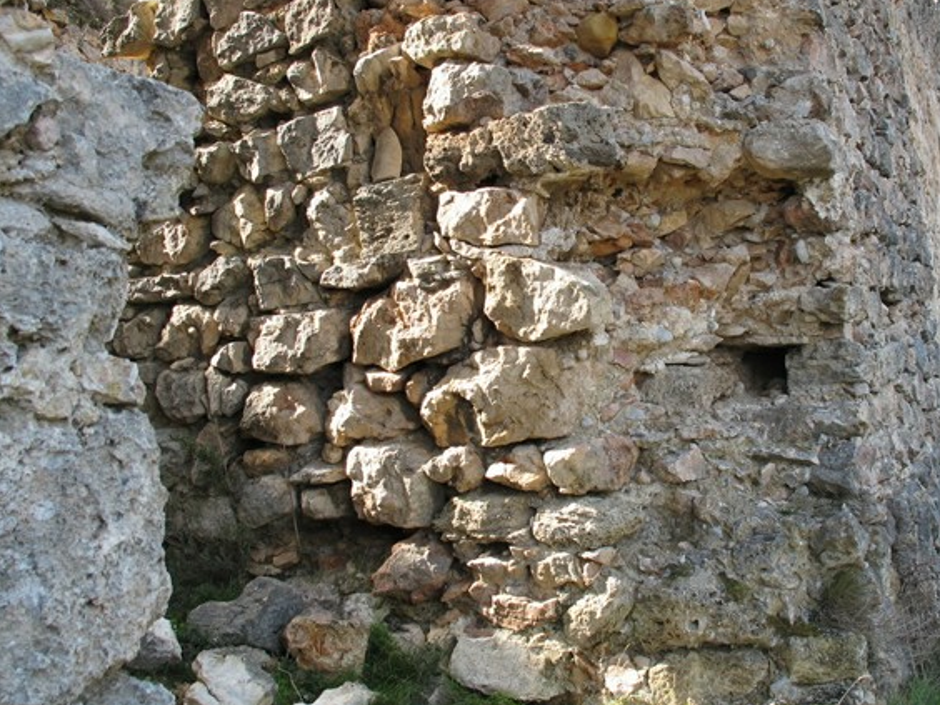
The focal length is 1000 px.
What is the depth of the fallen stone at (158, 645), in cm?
320.3
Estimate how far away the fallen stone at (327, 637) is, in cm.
347.9
